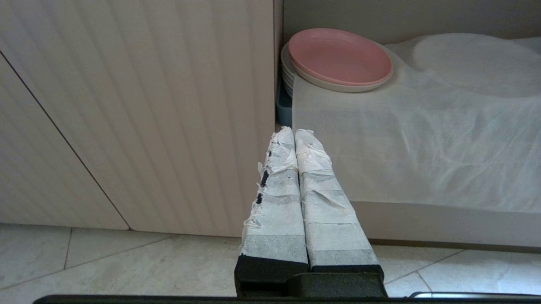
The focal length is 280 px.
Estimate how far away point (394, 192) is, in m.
0.551
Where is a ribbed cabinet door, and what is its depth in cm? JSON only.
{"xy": [139, 106], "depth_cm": 43.9}
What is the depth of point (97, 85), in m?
0.415
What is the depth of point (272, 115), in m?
0.443
